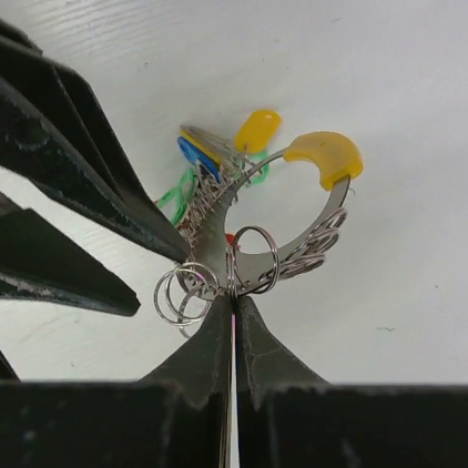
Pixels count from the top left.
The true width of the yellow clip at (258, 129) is 2.1 cm.
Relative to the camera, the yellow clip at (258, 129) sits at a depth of 31.1 cm.
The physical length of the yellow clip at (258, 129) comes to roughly 3.5 cm.
